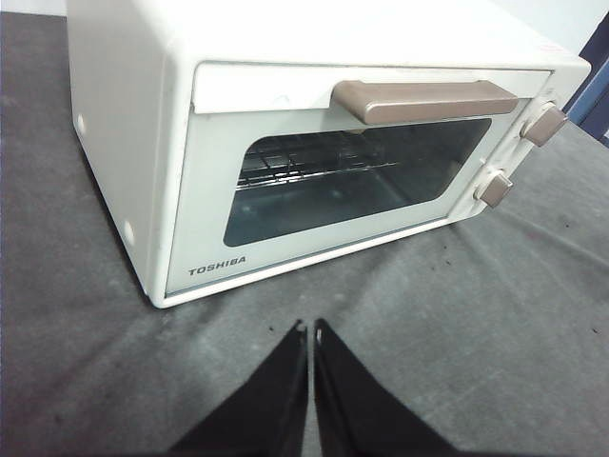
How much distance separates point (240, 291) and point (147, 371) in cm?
9.3

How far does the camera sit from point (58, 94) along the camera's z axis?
0.458 meters

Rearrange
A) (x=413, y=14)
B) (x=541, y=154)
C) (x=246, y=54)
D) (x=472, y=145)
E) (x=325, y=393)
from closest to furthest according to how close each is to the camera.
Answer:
(x=325, y=393)
(x=246, y=54)
(x=413, y=14)
(x=472, y=145)
(x=541, y=154)

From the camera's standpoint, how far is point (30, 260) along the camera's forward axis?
31.3 centimetres

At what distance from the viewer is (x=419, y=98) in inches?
9.13

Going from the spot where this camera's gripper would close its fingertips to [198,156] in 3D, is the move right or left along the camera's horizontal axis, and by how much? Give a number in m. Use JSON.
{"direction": "left", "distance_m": 0.056}

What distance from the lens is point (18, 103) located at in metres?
0.429

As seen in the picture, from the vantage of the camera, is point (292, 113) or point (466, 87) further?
point (466, 87)

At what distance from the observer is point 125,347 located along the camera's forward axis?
0.947 ft

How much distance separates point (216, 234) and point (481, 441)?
244 mm

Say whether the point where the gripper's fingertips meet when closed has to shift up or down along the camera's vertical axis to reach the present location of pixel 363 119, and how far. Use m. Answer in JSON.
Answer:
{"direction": "up", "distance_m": 0.084}

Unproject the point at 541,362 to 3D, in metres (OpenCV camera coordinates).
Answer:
(0.209, 0.121, 0.395)

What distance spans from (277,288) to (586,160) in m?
0.695

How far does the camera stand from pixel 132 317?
0.305 meters

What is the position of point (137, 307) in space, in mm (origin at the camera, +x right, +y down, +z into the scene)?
(-125, 56, 312)

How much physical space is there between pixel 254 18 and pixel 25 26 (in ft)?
1.594

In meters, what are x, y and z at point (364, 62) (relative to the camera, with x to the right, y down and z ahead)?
(0.027, -0.085, 0.222)

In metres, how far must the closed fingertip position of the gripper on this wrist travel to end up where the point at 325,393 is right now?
0.035

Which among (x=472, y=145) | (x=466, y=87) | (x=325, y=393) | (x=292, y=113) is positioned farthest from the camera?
(x=472, y=145)

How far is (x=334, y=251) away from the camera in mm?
371

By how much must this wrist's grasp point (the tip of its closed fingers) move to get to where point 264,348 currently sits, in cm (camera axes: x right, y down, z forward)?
(-3.6, 5.9, 19.6)

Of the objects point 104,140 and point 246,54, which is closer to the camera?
point 246,54

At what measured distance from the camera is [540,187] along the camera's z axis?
649 mm

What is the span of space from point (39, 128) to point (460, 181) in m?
0.401

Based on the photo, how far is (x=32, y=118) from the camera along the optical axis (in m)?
0.420

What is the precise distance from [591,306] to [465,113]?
0.341 meters

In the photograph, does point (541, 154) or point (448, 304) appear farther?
point (541, 154)
